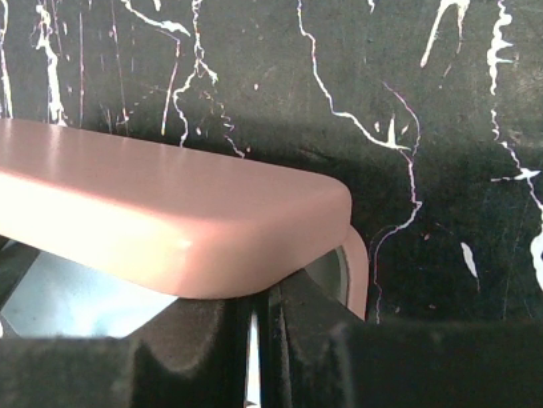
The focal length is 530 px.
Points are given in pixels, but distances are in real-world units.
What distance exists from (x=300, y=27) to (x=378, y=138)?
0.043 meters

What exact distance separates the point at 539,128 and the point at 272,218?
78 millimetres

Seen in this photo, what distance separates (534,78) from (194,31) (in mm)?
111

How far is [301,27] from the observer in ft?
0.529

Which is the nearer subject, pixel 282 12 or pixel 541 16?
pixel 541 16

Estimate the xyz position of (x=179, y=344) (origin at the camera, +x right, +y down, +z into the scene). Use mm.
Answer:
(-13, 20, 76)

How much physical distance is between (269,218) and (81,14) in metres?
0.154

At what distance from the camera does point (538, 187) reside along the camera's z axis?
0.448 ft

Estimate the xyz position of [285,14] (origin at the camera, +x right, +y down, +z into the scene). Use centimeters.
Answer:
(0.4, -6.0, 16.3)

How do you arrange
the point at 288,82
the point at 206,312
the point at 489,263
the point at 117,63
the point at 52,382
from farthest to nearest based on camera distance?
the point at 117,63 > the point at 288,82 > the point at 489,263 > the point at 206,312 > the point at 52,382

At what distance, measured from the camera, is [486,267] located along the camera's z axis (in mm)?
148

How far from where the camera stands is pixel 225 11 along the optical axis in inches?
6.86

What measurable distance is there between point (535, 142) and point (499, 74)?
0.020 metres

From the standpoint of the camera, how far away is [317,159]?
16.9 cm

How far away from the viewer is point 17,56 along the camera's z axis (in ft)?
0.778

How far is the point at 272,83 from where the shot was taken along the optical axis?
17.1cm

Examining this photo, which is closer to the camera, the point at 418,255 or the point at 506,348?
the point at 506,348

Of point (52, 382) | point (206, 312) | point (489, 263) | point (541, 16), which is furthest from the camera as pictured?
point (489, 263)

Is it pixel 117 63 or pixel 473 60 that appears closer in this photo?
pixel 473 60

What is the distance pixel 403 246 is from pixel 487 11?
0.070 m

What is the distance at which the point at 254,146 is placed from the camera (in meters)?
0.180

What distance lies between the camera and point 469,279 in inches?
5.97

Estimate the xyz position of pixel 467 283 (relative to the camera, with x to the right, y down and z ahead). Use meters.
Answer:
(0.057, 0.023, 0.152)
